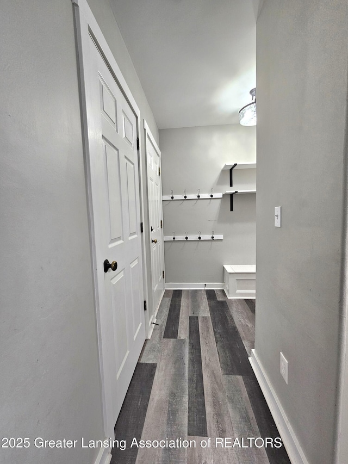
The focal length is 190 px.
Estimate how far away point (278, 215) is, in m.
1.036
